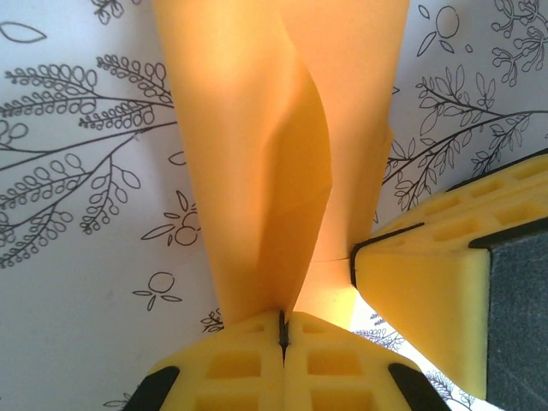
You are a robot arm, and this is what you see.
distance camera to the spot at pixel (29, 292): 71 mm
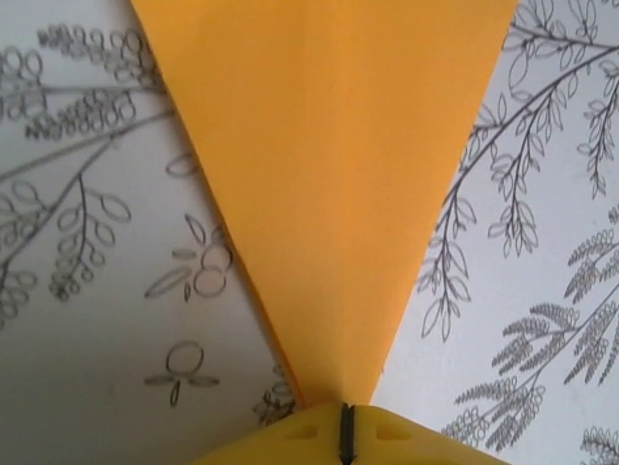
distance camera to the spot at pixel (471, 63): 104 mm
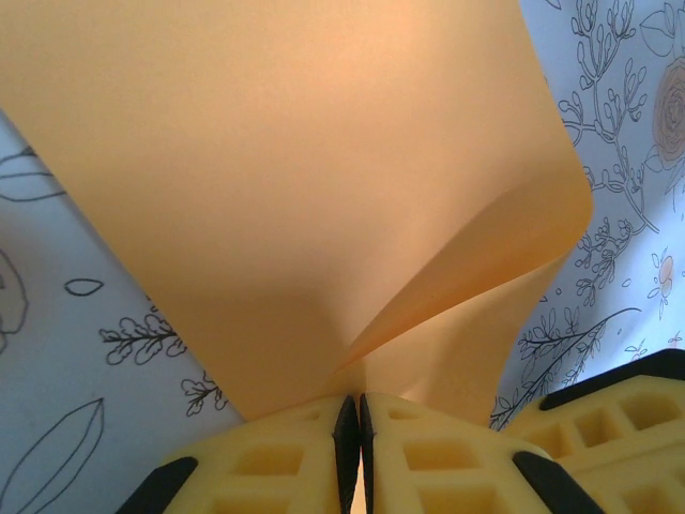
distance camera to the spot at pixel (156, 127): 63 mm
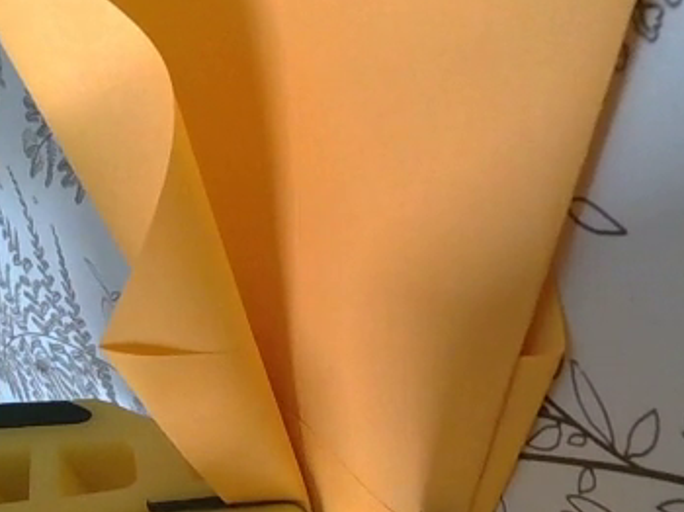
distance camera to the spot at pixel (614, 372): 63 mm
